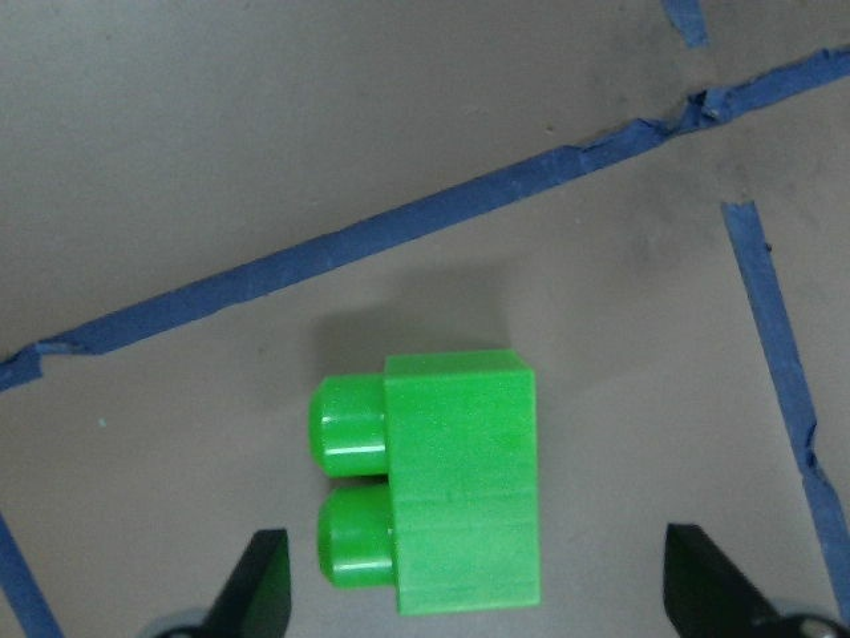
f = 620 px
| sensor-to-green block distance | 15.6 cm |
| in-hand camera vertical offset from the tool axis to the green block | up by 0.4 cm |
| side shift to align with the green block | left by 0.7 cm |
